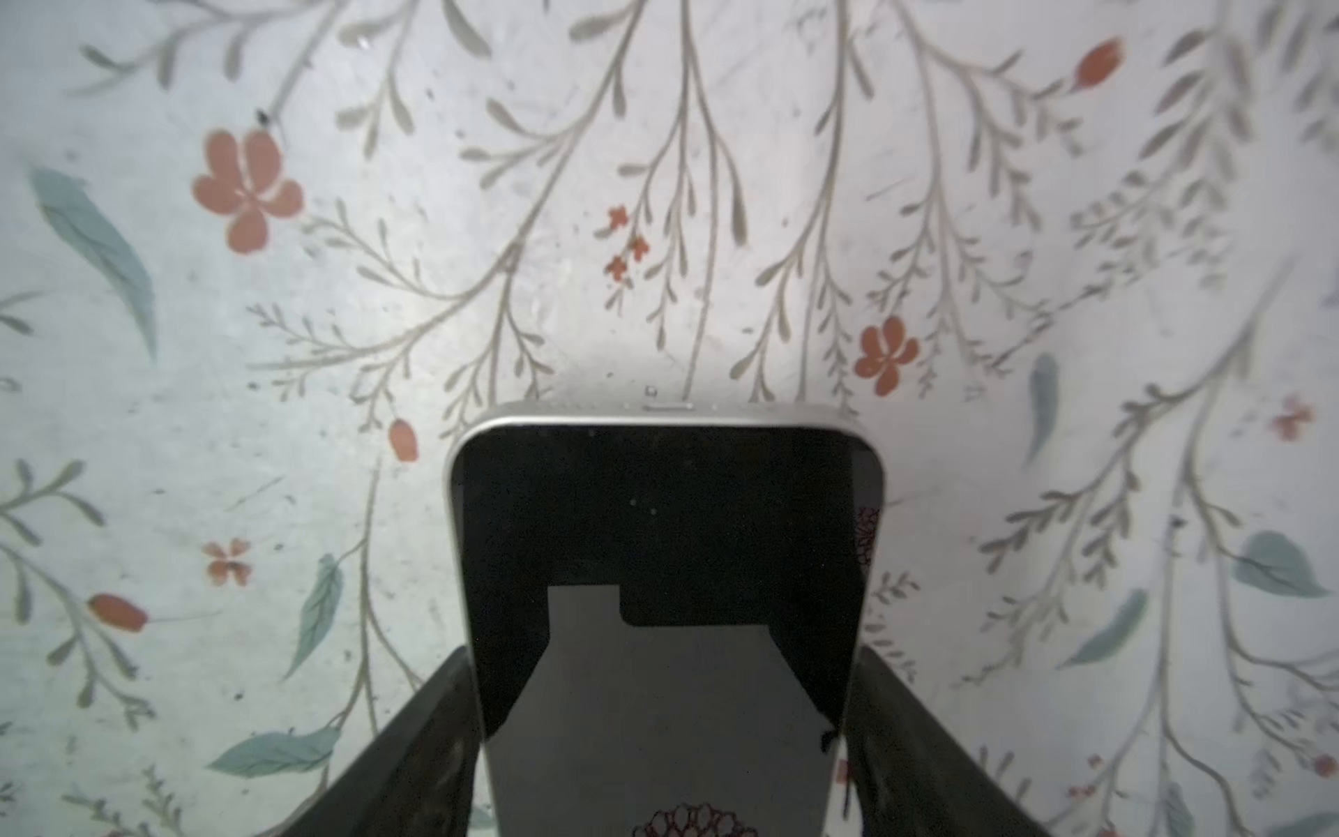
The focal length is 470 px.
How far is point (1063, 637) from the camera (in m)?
0.122
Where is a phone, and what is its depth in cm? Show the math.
Pixel: (667, 536)
Edges: (467, 620), (859, 620)
Apparent span = 859 - 467 = 392 px
Actual span: about 7.0 cm
Distance = focal length * actual span / apparent span = 470 * 7.0 / 392 = 8.4 cm
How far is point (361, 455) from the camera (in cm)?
9.6
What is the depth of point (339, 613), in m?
0.104
